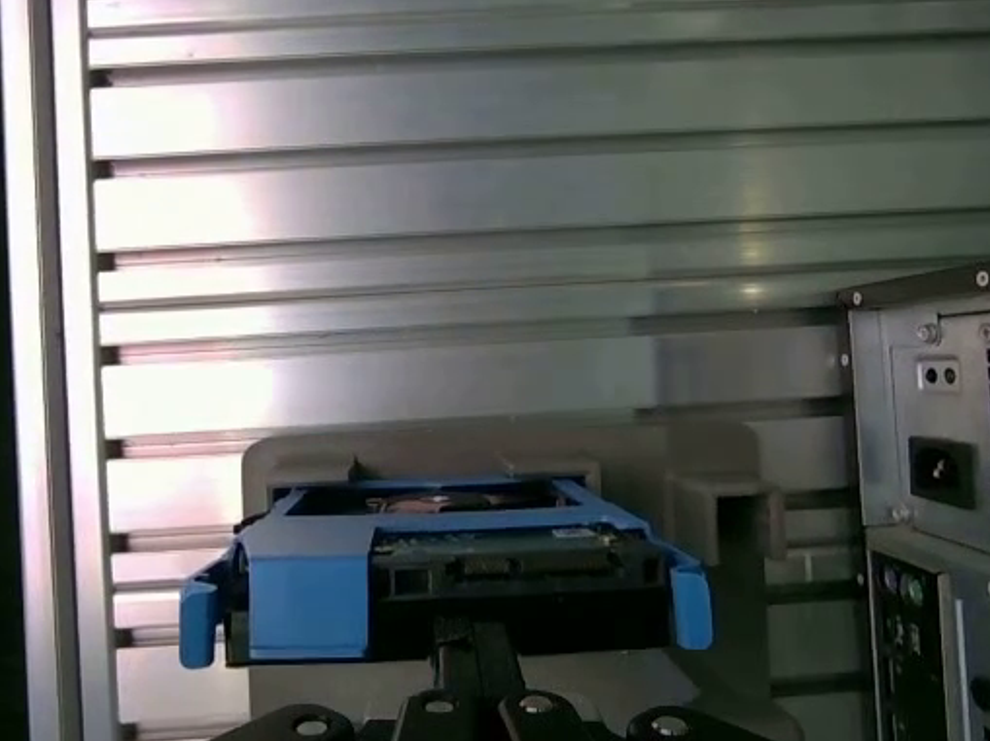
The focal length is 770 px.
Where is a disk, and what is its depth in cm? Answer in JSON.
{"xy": [450, 576], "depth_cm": 17.3}
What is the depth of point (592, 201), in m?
0.331
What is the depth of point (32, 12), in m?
0.327
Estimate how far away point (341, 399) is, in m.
0.326
